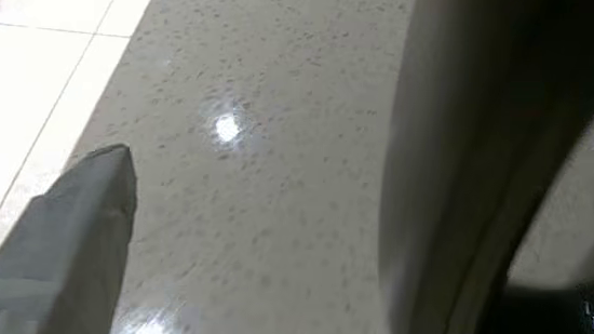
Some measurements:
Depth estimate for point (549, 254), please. 26.2 centimetres
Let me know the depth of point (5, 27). 171.4 centimetres
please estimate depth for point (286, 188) 28.7 centimetres
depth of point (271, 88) 32.1 centimetres
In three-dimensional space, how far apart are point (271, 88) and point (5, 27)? 158.4 centimetres
